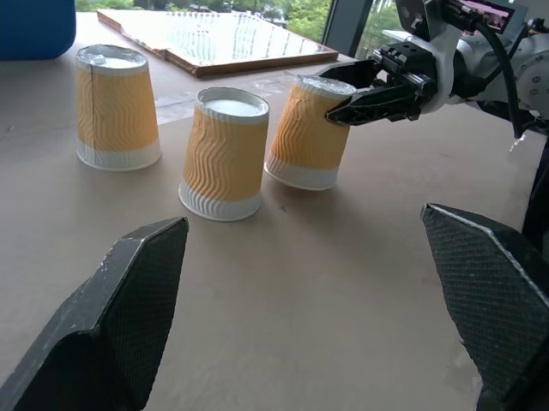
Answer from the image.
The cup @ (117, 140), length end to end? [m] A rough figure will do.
Maybe 0.10 m.
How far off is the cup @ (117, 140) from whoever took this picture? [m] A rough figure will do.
Depth: 0.28 m.
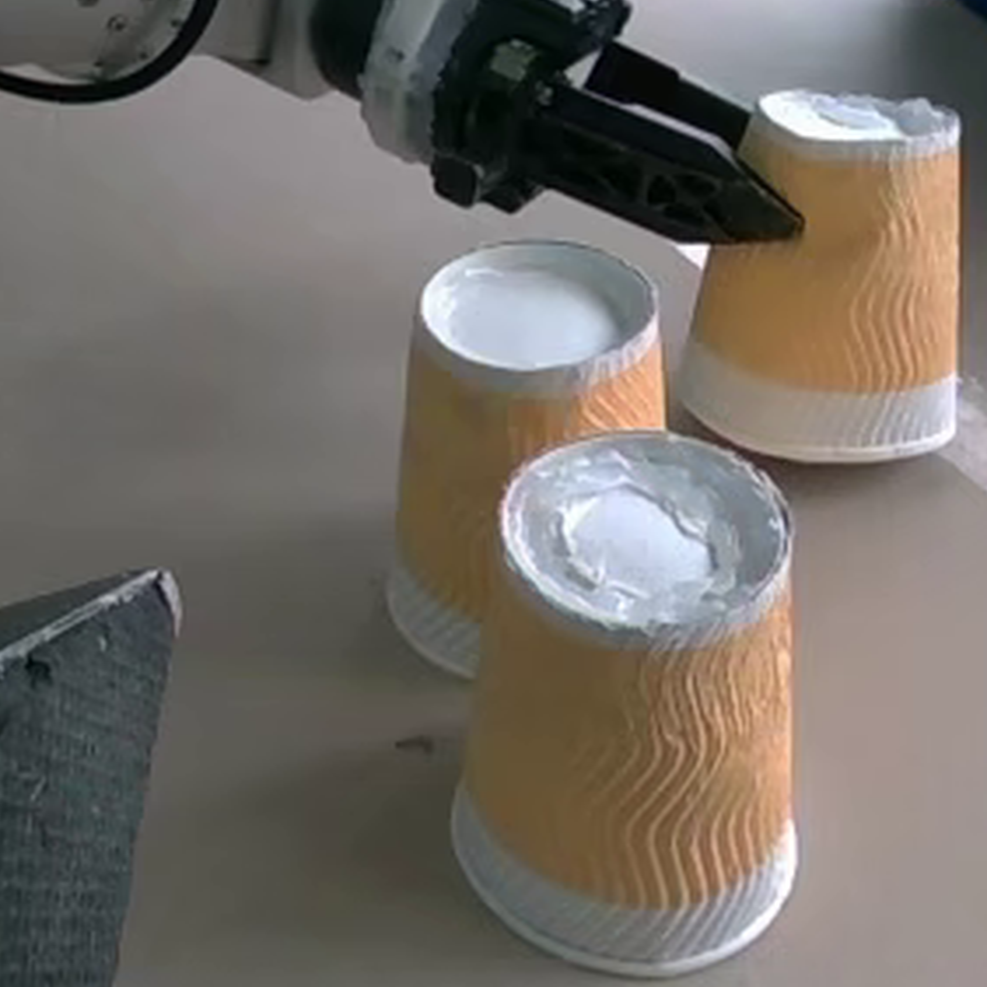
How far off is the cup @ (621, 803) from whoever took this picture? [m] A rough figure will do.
Depth: 0.24 m.
